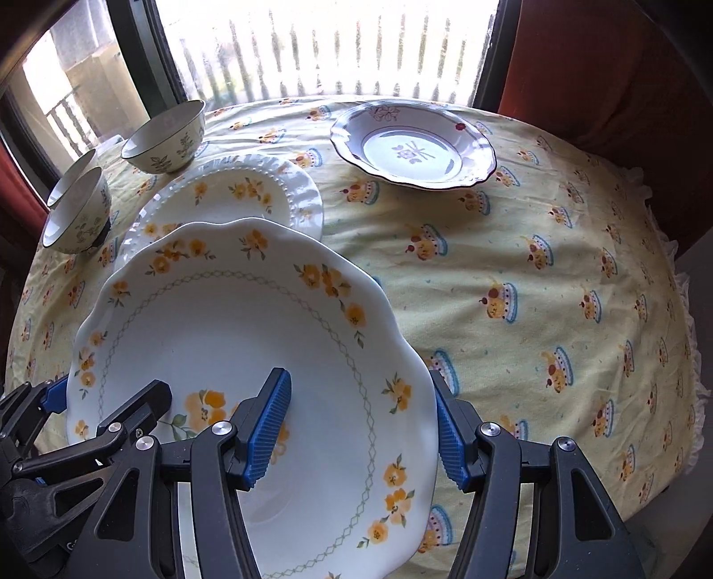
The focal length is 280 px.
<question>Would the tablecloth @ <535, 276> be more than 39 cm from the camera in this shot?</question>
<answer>no</answer>
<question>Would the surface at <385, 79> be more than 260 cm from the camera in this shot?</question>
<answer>no</answer>
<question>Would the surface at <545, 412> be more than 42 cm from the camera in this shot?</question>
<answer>no</answer>
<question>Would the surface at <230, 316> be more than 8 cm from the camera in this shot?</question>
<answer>yes</answer>
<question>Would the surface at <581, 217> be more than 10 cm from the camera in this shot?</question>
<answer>yes</answer>
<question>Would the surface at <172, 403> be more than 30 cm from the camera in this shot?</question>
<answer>no</answer>
